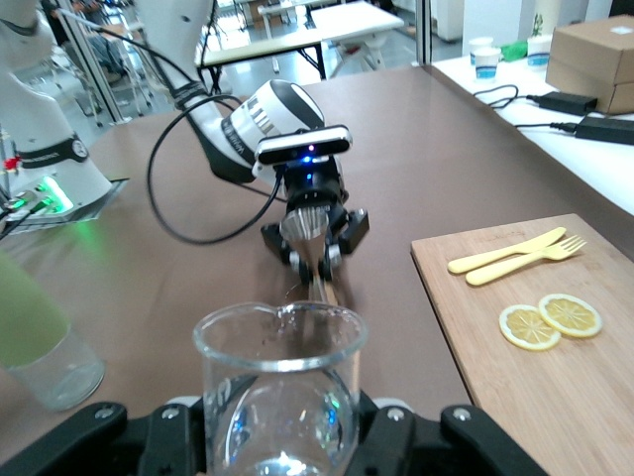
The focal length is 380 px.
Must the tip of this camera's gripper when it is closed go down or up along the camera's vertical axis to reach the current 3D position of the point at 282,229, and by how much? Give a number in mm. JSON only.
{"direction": "up", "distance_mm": 70}

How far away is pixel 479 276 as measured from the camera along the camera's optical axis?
46.4 centimetres

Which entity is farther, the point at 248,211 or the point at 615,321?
the point at 248,211

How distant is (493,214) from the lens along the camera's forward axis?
0.60 metres

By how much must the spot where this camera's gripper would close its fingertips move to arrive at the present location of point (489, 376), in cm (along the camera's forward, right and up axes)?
(20.3, 17.5, -7.2)

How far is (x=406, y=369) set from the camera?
407 mm

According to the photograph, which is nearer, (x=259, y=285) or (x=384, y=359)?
(x=384, y=359)

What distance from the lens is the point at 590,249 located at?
0.48 meters

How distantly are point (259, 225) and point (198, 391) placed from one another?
0.33m

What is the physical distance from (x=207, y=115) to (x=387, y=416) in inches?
18.80

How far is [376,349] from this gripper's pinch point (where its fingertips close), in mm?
288

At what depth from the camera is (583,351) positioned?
369mm

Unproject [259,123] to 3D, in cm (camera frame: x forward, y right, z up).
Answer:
(46.5, -7.3, 14.1)

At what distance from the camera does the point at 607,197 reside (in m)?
0.58

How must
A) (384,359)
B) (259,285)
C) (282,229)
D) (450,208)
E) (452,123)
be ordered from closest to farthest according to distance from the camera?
(282,229), (384,359), (259,285), (450,208), (452,123)

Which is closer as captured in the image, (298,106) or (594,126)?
(298,106)

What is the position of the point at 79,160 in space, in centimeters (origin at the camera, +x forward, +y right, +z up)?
(83.6, -52.7, 17.5)

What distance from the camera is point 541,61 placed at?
111.5 cm

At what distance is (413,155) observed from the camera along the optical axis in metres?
0.81

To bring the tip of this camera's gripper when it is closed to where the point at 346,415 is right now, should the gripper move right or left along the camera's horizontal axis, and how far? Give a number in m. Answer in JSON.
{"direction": "right", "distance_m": 0.019}

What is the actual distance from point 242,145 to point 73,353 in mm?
309

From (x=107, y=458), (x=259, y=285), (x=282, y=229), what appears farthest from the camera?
(x=259, y=285)

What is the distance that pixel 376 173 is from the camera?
77.0 centimetres

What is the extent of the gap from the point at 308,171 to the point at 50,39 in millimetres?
608

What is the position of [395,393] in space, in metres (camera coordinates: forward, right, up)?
(0.388, 0.077, -0.156)

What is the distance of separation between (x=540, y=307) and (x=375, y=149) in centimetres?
54.1

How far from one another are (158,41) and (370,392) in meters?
0.49
